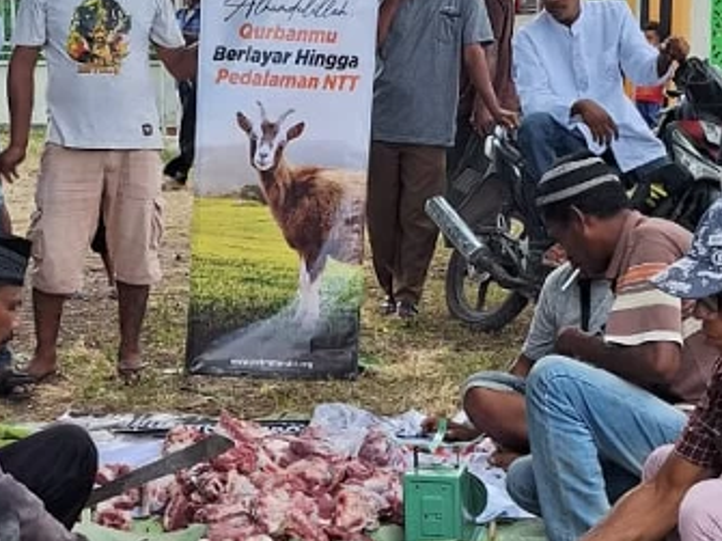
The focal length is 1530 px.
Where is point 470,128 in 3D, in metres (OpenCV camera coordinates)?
(0.60, -0.78, 8.42)

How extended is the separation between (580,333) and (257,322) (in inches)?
101

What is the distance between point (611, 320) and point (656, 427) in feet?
1.04

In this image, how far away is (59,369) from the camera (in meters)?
7.08

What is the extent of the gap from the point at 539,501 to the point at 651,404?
0.47 metres

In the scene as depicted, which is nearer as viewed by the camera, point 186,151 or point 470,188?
point 470,188

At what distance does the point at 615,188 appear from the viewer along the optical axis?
4345 mm

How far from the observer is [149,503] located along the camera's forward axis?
491cm

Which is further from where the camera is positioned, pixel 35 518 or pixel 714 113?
pixel 714 113

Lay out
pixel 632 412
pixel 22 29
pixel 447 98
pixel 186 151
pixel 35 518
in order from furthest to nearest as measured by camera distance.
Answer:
pixel 186 151, pixel 447 98, pixel 22 29, pixel 632 412, pixel 35 518

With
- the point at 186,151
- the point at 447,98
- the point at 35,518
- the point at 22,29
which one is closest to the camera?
the point at 35,518

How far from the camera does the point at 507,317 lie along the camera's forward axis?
25.8ft

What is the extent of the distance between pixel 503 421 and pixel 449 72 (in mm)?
3194

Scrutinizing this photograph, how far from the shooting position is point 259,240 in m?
6.71

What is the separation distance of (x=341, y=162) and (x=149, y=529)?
2.30m

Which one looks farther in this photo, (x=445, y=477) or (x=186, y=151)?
(x=186, y=151)

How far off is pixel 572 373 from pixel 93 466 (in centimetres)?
134

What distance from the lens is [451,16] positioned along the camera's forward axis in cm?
765

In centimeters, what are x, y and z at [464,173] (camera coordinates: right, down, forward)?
(55, -52, 816)

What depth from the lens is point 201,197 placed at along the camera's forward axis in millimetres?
6687

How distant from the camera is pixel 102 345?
7.62m

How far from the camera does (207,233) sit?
671 centimetres

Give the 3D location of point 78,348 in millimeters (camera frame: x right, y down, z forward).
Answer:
(-1401, 386, 7528)
